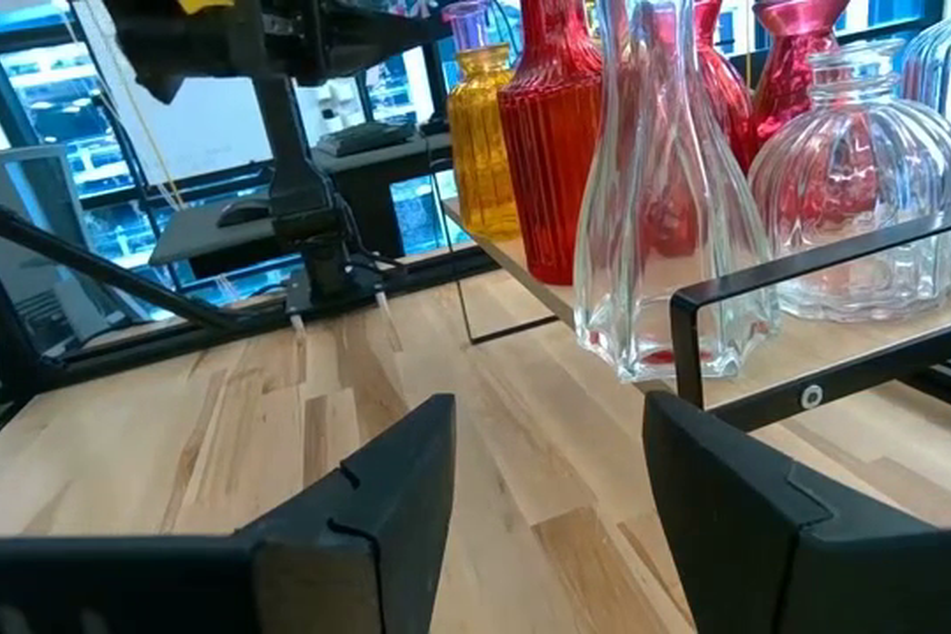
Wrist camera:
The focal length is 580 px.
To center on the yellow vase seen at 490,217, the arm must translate left.
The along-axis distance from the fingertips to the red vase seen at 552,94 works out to 0.155 m.
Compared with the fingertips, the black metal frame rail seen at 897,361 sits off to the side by 0.107 m right.
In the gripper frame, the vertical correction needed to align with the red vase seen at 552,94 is 0.060 m up.
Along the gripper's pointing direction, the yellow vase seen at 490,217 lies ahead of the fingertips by 0.269 m.
